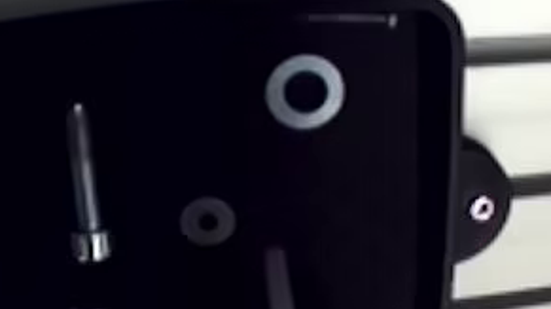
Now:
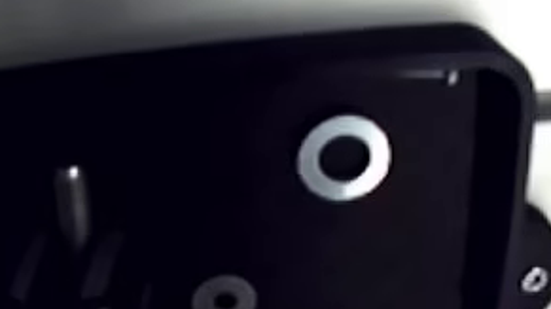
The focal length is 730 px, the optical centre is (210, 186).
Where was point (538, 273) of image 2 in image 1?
[485, 203]
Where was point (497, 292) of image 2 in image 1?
[443, 214]
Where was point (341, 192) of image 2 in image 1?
[304, 122]
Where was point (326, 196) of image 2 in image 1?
[292, 125]
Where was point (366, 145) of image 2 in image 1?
[323, 80]
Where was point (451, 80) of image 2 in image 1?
[391, 23]
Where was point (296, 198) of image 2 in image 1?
[268, 126]
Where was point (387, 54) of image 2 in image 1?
[337, 2]
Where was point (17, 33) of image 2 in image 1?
out of view
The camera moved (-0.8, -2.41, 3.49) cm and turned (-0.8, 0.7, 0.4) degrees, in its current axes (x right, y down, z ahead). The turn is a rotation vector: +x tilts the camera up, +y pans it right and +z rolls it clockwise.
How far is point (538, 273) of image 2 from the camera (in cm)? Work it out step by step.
Match in image 1: (485, 203)
Lens distortion: too large to triangulate
Depth ≈ 19.4 cm
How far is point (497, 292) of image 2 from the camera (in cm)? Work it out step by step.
Match in image 1: (443, 214)
Lens distortion: too large to triangulate
Depth ≈ 18.8 cm
